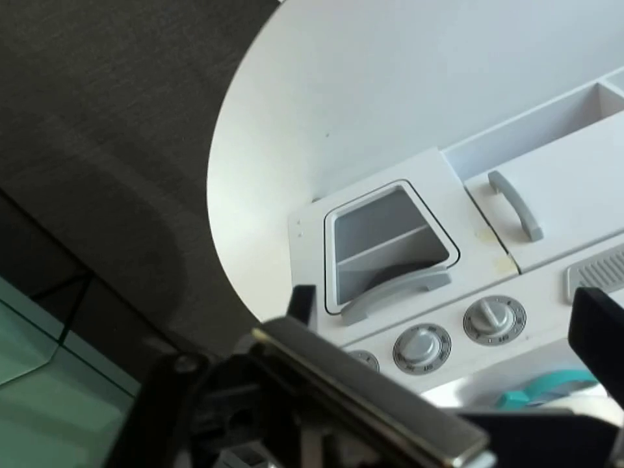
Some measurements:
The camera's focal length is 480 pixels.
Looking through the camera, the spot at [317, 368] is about 0.3 ft away.
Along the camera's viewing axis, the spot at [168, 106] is 4.8 ft out.
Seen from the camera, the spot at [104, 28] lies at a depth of 4.4 ft.
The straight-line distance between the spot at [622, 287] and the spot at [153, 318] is 6.1 ft.
